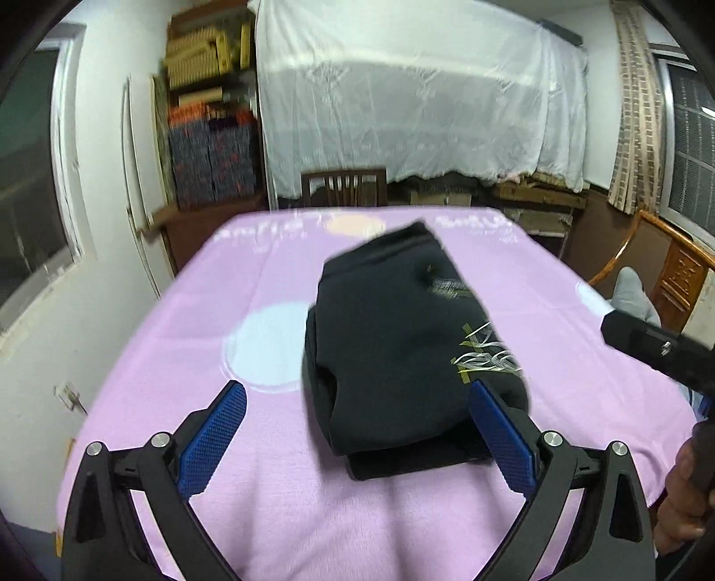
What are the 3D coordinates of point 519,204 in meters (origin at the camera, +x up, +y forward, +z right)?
(0.533, 1.236, 0.868)

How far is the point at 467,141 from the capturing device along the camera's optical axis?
3.587 feet

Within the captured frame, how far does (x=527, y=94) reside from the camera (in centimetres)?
90.9

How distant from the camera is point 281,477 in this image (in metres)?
0.187

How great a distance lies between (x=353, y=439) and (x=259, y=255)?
1.544 feet

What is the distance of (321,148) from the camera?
106.4 centimetres

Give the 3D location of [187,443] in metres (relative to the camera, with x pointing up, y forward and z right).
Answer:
(-0.043, 0.064, -0.052)

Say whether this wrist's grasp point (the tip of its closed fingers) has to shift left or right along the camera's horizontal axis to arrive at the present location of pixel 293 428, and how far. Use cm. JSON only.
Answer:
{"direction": "left", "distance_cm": 5.9}

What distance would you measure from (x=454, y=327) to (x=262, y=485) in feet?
0.701

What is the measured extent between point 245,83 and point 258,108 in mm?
562

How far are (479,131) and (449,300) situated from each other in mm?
1264

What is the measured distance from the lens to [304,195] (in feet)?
3.217

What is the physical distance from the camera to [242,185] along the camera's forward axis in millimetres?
1267

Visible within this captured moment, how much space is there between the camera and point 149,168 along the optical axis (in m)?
0.939

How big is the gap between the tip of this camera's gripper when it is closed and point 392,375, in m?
0.079

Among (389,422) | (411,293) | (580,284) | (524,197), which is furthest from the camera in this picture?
(524,197)

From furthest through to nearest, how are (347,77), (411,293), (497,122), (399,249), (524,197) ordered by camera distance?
(524,197)
(497,122)
(347,77)
(399,249)
(411,293)

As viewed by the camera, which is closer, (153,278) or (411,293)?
(411,293)

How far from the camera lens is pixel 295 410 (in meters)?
0.245

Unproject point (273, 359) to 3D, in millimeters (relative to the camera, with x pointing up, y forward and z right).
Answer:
(-65, 299, -97)

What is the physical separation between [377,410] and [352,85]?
4.087 ft

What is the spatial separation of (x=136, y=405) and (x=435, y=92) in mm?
1443

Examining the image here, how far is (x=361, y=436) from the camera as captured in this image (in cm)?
16.2

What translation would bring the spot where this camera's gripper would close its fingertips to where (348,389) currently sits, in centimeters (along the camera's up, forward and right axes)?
(-2.9, 6.6, -0.7)

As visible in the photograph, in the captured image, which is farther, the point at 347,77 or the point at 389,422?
the point at 347,77

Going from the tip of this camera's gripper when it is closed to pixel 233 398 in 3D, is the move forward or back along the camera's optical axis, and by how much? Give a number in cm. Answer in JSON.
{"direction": "back", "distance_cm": 3.5}
